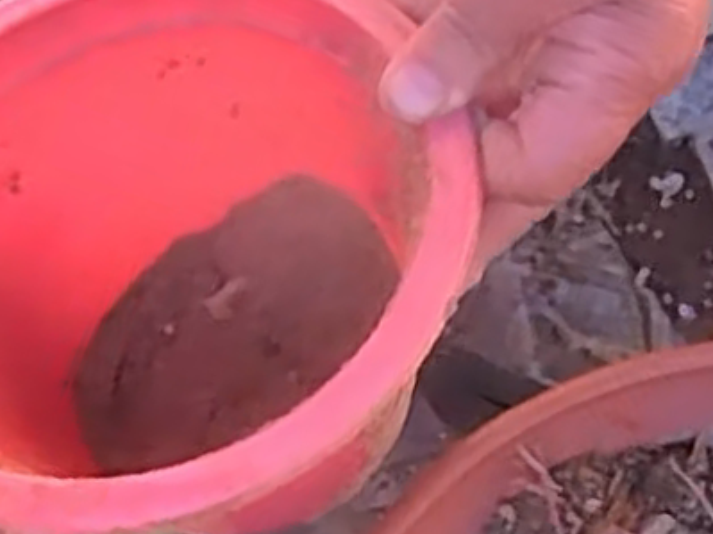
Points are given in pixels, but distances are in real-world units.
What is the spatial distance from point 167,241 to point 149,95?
0.194 ft

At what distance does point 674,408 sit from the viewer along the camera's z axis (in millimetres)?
410

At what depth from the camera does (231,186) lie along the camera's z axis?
0.416 meters

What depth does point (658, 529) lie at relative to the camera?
16.07 inches

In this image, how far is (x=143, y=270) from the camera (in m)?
0.436

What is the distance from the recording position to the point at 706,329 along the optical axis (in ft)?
2.212

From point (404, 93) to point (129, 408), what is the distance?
16.9 centimetres

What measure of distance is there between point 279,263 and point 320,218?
0.023 meters

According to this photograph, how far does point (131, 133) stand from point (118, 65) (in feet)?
0.079

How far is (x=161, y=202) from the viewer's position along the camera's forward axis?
0.415 metres

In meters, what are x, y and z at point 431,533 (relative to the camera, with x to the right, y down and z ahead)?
(0.025, 0.088, 0.399)

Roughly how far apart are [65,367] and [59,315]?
0.057 feet

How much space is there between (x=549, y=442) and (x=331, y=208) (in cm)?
10.7

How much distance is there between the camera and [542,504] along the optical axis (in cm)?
40.6

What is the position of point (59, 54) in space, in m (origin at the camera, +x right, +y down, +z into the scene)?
(-0.089, -0.064, 0.375)

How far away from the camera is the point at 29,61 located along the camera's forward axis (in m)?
0.372

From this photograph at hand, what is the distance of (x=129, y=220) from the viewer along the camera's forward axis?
41.5cm

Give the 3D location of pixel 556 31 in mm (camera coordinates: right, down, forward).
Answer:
(50, -59, 300)
